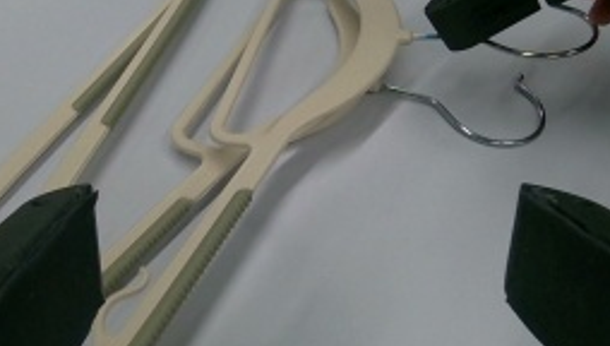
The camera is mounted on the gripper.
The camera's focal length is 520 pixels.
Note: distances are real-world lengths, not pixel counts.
From the spot at x=82, y=303 to the spot at x=42, y=299 it is 14 millimeters.
As the crow flies, the spot at x=315, y=241 to the spot at x=226, y=73 is 107 millimeters.
The spot at x=491, y=311 has a depth from the camera of 188 millimeters.
Straight-line distance, the spot at x=491, y=311 to the spot at x=248, y=315: 84 millimeters.
Given the spot at x=82, y=303 and the spot at x=226, y=73, the farther one from the lens is the spot at x=226, y=73.
The depth of the spot at x=587, y=253 is 85 millimeters.
